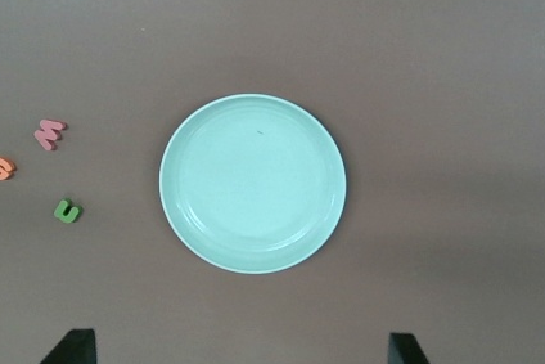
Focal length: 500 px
Operator: How much approach distance remains between the fingertips and the green plate at [252, 183] (millimeters)? A rough figure will do.
Robot: 388 millimeters
